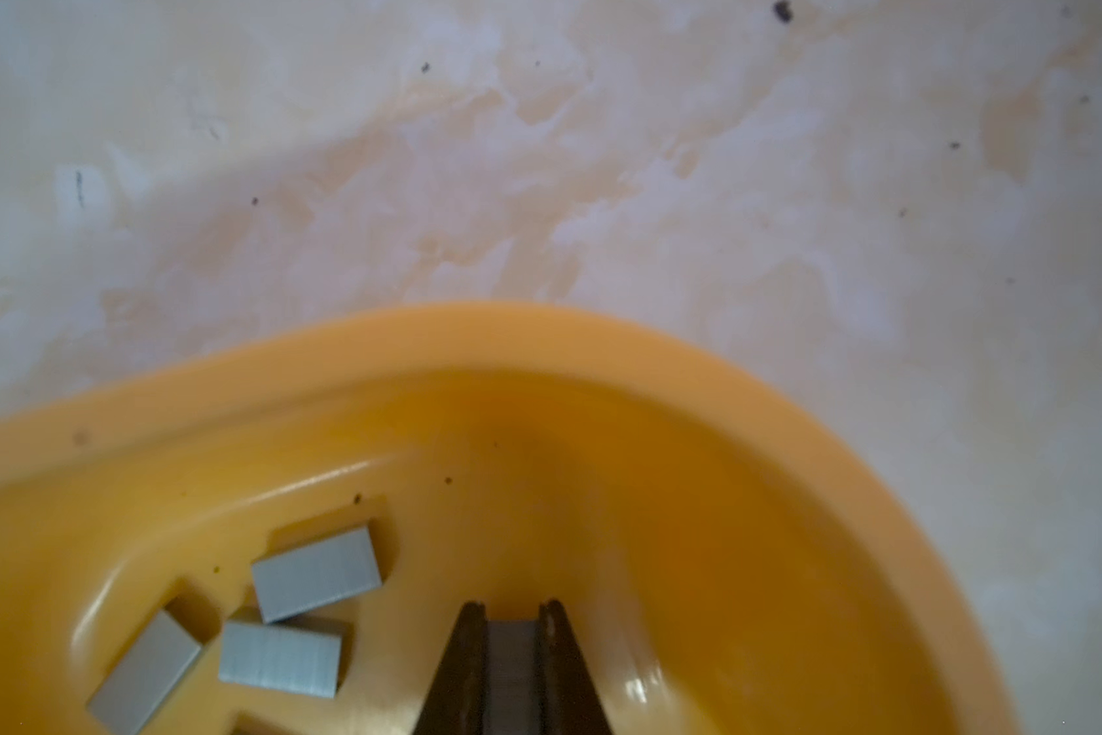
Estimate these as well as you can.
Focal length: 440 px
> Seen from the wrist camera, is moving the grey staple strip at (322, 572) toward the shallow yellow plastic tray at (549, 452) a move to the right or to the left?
right
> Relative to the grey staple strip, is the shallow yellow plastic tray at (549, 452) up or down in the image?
up
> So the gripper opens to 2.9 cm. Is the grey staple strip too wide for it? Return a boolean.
false
